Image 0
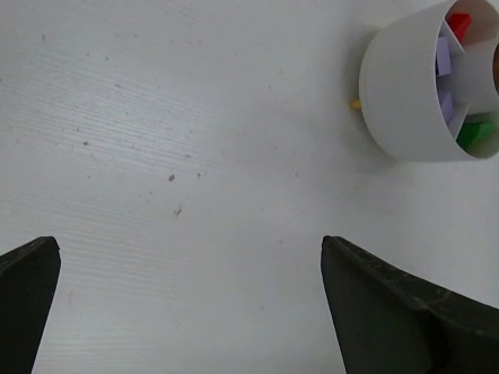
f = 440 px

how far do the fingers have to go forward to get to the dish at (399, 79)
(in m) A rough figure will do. 0.24 m
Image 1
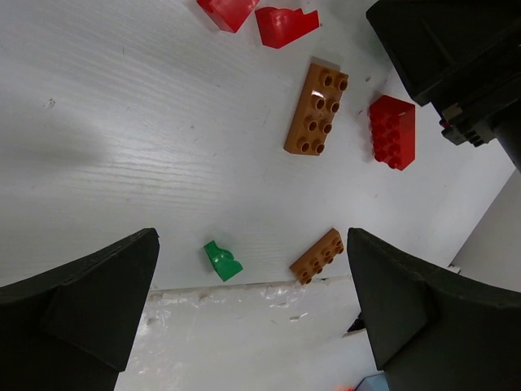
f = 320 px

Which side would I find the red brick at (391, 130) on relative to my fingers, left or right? Right
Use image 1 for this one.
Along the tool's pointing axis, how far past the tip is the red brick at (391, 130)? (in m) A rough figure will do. 0.13 m
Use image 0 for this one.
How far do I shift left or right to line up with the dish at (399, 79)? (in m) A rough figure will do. Right: 0.18 m
